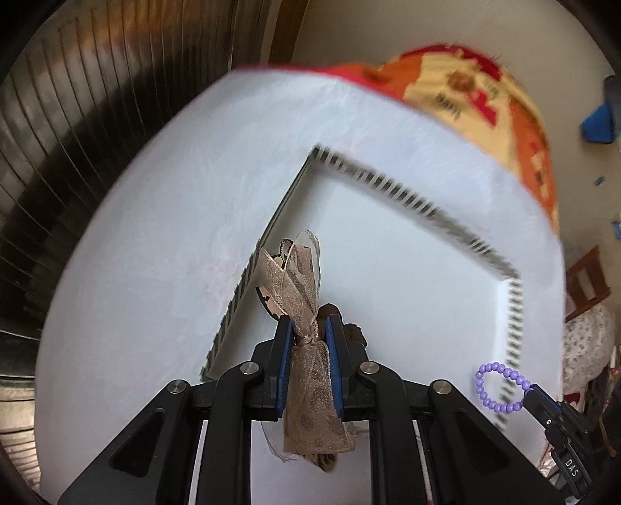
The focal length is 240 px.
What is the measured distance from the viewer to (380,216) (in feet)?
0.81

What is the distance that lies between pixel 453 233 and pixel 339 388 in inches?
9.92

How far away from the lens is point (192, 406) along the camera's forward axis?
62 millimetres

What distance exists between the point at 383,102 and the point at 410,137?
0.06 meters

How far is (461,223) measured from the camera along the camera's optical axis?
0.27 m

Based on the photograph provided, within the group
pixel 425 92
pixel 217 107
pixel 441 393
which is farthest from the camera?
pixel 425 92

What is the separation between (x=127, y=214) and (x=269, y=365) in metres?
0.20

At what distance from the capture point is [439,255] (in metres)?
0.25

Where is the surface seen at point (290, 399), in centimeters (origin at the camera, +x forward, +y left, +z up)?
(9.4, 0.9, -6.2)

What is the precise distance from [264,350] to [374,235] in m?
0.17

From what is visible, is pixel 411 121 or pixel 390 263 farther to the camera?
pixel 411 121

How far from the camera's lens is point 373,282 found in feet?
0.70

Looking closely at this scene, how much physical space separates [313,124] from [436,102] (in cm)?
20.7

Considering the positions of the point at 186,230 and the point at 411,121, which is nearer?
the point at 186,230

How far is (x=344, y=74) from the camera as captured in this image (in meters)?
0.25

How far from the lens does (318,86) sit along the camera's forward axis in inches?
9.86

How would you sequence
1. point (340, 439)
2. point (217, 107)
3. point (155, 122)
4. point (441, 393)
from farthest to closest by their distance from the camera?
1. point (155, 122)
2. point (217, 107)
3. point (340, 439)
4. point (441, 393)

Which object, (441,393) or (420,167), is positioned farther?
(420,167)

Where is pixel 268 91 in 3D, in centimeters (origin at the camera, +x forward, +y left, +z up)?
(25.1, 5.5, 22.0)

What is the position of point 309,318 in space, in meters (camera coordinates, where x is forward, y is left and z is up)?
(0.122, 0.001, -0.030)

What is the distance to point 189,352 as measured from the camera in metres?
0.15

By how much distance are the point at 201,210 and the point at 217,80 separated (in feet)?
1.28

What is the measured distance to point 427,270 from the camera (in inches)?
9.34
